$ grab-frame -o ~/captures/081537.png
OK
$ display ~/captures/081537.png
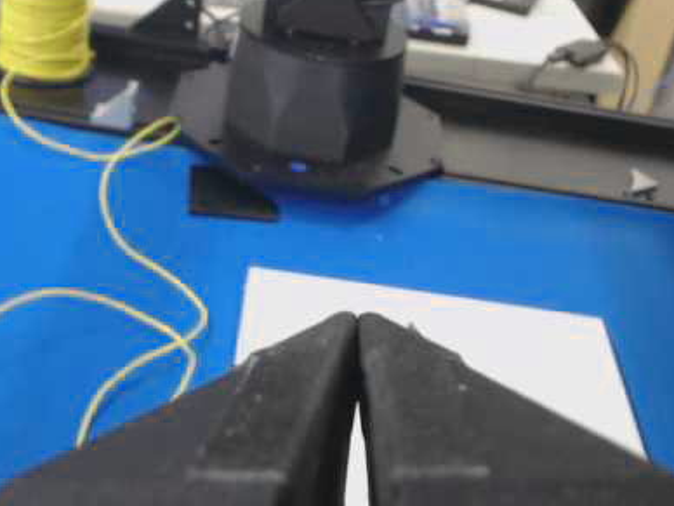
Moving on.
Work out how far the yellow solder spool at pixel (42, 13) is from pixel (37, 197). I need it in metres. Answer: 0.192
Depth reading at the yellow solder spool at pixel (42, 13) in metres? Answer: 0.861
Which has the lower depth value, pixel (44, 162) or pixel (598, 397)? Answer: pixel (598, 397)
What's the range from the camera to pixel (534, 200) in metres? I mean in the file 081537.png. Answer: 0.848
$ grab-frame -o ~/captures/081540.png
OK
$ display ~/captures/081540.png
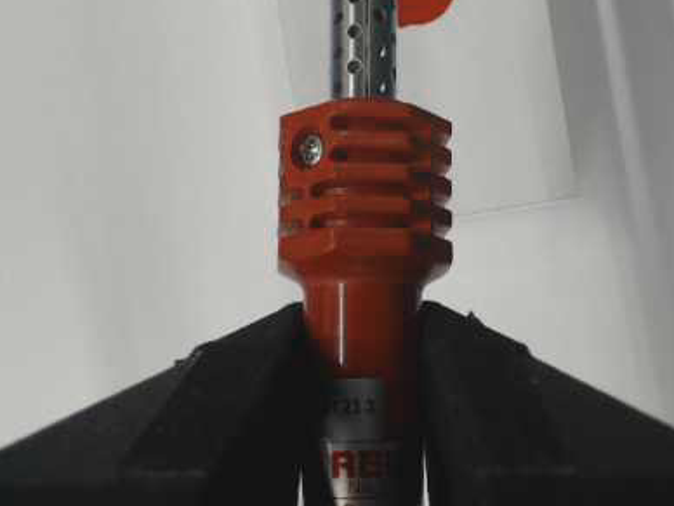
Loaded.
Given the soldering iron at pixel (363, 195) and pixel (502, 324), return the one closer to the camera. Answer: soldering iron at pixel (363, 195)
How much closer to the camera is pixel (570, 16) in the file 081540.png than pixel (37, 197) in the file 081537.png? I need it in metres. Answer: 0.478
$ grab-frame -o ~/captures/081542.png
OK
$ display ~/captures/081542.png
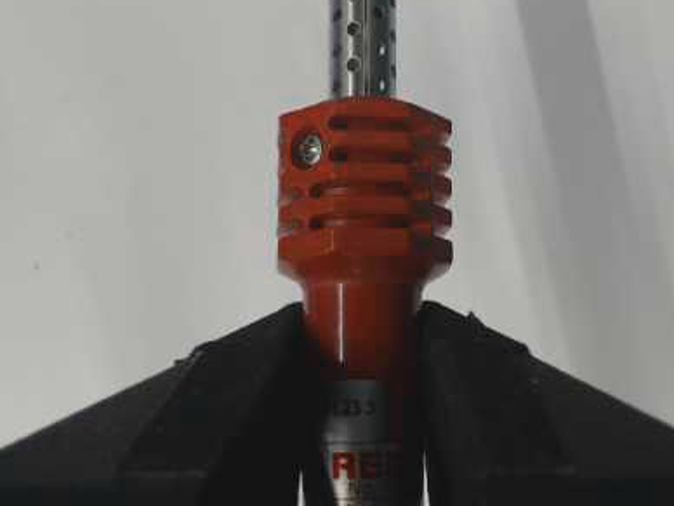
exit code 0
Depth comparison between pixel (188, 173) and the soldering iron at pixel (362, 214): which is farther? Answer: pixel (188, 173)
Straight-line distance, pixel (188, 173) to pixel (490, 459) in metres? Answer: 0.147
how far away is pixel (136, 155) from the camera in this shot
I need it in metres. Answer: 0.227
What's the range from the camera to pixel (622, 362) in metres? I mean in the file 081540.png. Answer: 0.254
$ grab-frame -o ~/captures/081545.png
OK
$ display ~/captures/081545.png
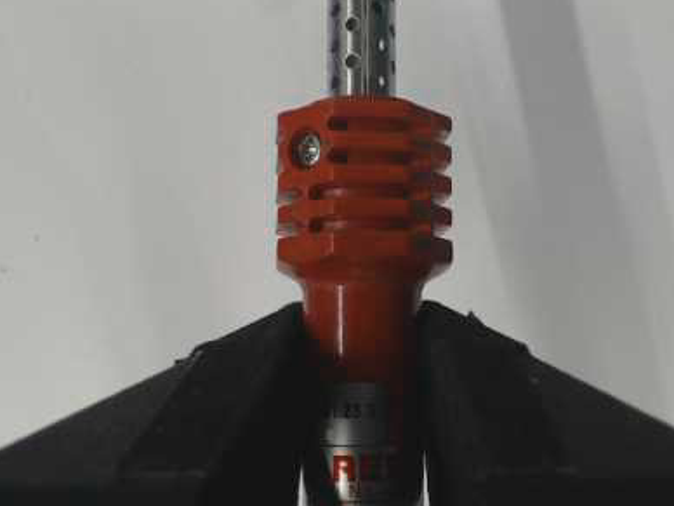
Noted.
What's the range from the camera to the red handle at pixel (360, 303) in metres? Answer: 0.148
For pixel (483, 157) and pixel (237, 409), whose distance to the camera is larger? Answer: pixel (483, 157)
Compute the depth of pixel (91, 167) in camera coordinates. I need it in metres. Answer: 0.219
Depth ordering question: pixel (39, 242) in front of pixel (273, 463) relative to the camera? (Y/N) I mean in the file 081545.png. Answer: N
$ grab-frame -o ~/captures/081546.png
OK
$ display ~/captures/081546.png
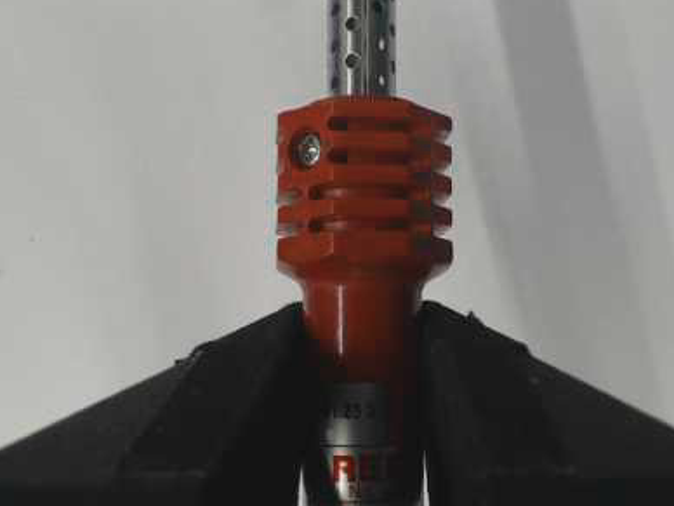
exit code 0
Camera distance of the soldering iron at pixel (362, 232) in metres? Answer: 0.145
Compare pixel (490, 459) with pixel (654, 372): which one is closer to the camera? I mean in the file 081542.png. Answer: pixel (490, 459)
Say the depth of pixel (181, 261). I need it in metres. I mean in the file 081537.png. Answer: 0.694
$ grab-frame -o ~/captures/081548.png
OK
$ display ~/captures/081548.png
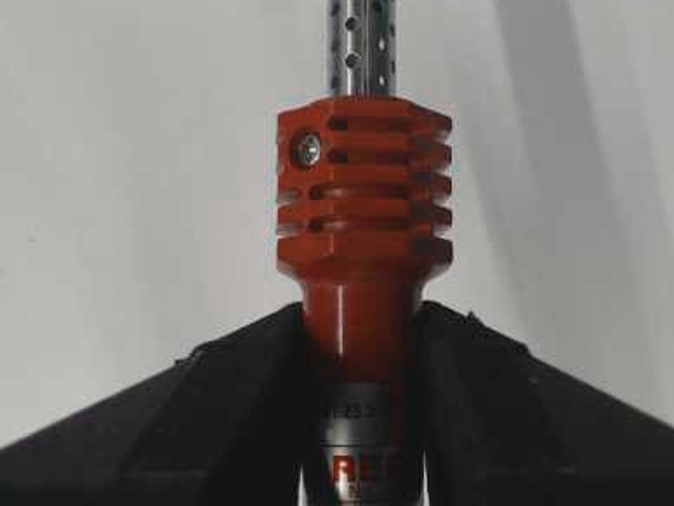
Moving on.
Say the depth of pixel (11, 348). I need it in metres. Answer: 0.221
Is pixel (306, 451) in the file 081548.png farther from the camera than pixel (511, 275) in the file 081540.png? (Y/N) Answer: N
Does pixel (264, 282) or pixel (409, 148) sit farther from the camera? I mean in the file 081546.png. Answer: pixel (264, 282)
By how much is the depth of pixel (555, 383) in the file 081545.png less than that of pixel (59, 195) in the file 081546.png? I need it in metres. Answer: 0.109
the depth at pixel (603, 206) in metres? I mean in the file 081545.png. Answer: 0.214
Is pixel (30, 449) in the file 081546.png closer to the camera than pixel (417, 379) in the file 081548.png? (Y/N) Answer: Y
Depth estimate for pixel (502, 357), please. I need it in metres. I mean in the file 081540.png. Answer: 0.121
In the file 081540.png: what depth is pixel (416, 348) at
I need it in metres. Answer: 0.150
